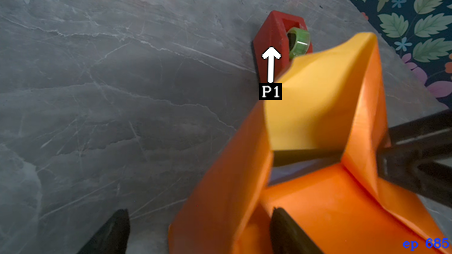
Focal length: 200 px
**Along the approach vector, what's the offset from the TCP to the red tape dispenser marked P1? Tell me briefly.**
0.240 m ahead.

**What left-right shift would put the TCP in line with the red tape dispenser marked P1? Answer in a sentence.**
It's 0.101 m to the right.

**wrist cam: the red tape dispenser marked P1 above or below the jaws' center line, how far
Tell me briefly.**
Roughly 0.022 m up.

